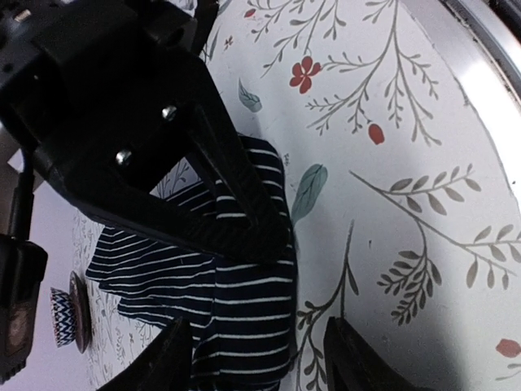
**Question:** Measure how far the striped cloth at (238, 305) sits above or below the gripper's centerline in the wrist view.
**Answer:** Up 7 mm

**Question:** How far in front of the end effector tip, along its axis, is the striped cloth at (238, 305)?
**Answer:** 7 mm

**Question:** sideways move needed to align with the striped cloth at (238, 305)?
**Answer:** Left 8 mm

